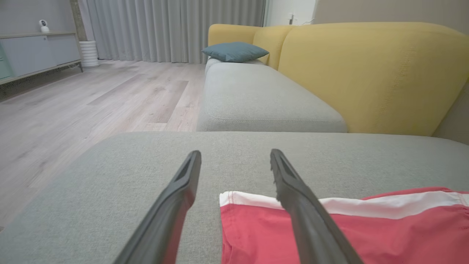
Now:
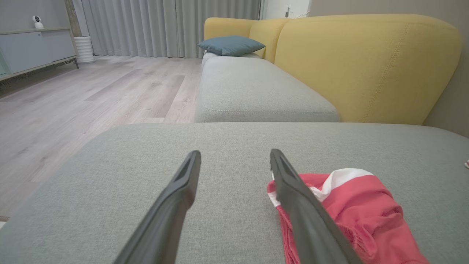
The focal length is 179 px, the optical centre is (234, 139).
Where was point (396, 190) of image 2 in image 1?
hidden
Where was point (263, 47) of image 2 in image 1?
[267, 53]
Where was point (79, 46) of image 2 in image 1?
[84, 50]
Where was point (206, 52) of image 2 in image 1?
[209, 58]
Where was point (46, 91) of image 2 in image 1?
[50, 94]
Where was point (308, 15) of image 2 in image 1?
[313, 22]
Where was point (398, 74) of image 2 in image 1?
[408, 84]
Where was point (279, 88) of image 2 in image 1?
[284, 95]
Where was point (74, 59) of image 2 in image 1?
[79, 63]
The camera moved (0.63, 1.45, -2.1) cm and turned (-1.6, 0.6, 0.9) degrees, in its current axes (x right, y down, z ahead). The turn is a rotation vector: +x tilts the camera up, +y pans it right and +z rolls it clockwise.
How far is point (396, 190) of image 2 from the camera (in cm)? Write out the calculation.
In image 1: hidden, so can't triangulate
Estimated depth: about 27.7 cm
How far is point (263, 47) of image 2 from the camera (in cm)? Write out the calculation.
In image 1: (267, 53)
Lens distortion: small
Without the rotation = (267, 53) rotated by (1.6, -0.6, -0.9) degrees = (264, 46)
Shift in x = 264 - 263 = 1 px, too small to triangulate
Estimated depth: about 170.5 cm
